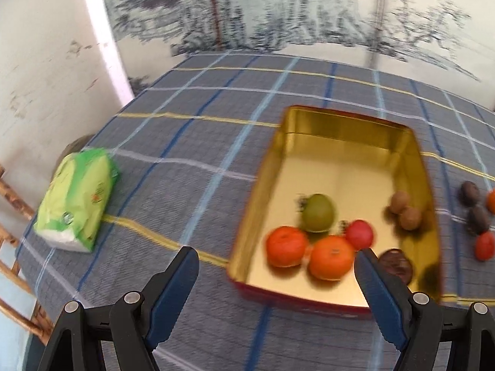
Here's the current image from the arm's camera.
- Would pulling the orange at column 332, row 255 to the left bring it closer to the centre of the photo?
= yes
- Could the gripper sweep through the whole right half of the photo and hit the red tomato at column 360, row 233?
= yes
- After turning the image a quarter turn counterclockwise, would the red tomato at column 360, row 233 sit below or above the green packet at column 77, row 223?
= above
